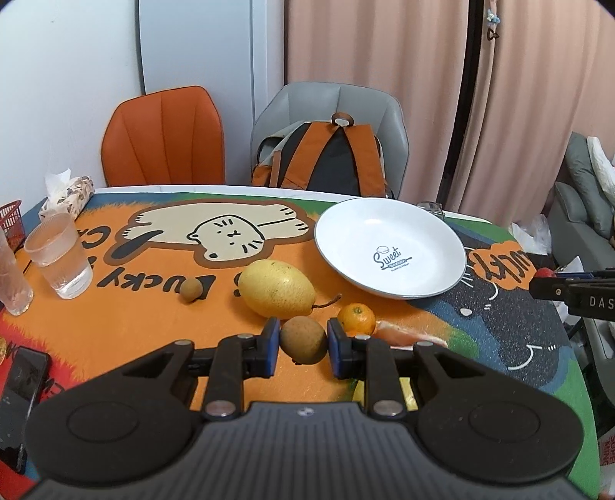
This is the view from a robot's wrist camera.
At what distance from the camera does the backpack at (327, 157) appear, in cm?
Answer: 72.1 cm.
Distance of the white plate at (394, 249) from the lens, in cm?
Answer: 39.9 cm.
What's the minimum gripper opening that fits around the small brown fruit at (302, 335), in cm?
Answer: 2.7 cm.
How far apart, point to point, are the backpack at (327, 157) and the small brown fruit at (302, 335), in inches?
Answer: 25.8 in.
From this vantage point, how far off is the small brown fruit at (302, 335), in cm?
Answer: 14.2 cm.
